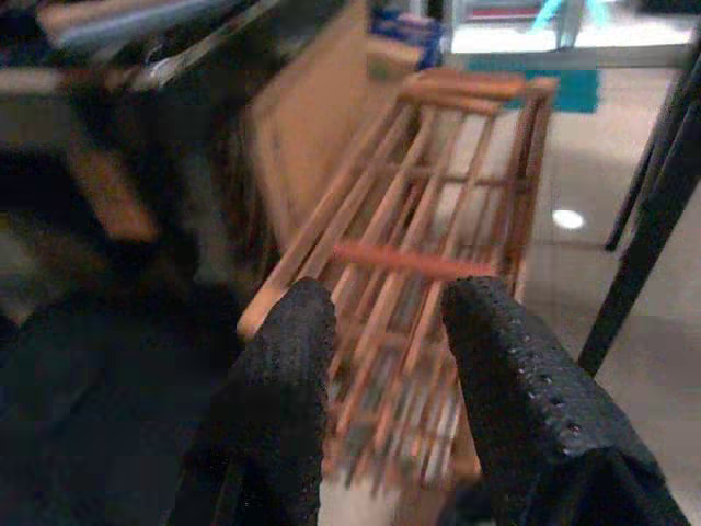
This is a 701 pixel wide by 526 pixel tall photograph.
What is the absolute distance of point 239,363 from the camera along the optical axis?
7.3cm

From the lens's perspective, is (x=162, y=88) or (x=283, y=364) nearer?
(x=283, y=364)

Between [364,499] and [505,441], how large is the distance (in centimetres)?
74.4

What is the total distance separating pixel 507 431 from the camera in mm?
66

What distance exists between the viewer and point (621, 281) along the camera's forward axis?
16.69 inches

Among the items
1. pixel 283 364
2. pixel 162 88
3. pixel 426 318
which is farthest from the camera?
pixel 426 318

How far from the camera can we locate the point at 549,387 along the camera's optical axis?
0.06m

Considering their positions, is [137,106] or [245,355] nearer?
[245,355]

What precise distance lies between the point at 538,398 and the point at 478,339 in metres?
0.02

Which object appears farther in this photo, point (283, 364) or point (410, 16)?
point (410, 16)

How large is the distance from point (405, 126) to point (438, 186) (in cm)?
18.9

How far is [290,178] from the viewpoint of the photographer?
541mm

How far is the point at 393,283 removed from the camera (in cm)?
44.8

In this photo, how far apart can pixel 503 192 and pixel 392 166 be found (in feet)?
0.48

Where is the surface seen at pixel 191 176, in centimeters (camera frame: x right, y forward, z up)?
(-14.0, 37.8, 7.3)

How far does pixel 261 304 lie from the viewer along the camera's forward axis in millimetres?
439

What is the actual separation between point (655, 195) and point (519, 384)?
1.212 feet

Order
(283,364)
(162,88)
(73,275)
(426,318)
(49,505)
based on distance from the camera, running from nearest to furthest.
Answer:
(283,364), (162,88), (426,318), (49,505), (73,275)

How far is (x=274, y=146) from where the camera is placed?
0.49m

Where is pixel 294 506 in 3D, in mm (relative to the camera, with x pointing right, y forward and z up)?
(-9, 62, -34)

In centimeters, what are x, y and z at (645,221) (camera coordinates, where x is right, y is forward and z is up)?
(24.4, 37.2, 3.4)

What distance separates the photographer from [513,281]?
1.479 ft

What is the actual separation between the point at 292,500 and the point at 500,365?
37mm
